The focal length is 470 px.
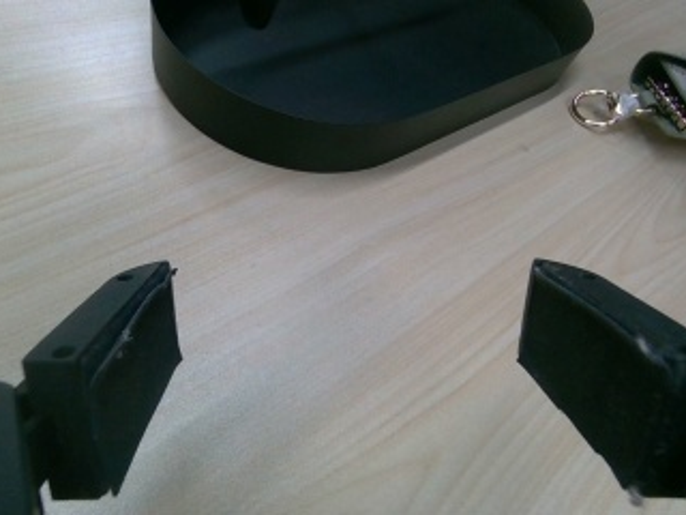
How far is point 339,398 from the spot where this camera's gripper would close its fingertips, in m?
0.06

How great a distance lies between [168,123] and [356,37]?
0.443 ft

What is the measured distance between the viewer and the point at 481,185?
0.24m

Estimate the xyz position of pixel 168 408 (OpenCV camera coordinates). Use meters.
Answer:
(-0.054, 0.047, 0.140)

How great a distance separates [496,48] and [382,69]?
9.9 cm

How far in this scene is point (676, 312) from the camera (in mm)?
228

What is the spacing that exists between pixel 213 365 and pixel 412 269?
0.299 feet

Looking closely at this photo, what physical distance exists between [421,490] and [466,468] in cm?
1.9

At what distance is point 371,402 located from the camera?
6.34 inches

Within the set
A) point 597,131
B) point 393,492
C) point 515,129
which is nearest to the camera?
point 393,492

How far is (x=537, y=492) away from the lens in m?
0.16

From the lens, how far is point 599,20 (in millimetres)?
393

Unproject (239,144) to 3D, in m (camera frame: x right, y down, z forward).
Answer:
(-0.046, -0.049, 0.200)

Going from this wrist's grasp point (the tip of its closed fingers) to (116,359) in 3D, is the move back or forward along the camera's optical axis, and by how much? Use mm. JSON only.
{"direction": "back", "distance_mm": 45}

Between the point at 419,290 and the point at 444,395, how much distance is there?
0.04 m

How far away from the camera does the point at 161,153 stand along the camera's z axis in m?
0.19

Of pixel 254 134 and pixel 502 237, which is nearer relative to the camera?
pixel 254 134

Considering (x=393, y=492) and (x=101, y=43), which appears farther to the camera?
(x=101, y=43)

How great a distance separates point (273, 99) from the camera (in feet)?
0.75

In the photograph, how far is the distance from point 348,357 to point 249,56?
0.17 m

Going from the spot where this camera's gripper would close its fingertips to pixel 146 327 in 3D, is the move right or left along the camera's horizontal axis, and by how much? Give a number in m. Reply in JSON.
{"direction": "left", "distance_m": 0.035}

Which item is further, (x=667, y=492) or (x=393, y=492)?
(x=393, y=492)

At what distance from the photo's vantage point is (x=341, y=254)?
0.627 feet

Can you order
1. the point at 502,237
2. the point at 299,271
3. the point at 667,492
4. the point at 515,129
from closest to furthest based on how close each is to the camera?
the point at 667,492 < the point at 299,271 < the point at 502,237 < the point at 515,129

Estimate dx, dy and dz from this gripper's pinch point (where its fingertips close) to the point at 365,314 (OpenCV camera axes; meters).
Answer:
(0.008, 0.014, 0.065)

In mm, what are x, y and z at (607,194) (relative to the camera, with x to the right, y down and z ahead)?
(144, -35, 265)

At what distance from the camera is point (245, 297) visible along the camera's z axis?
168 millimetres
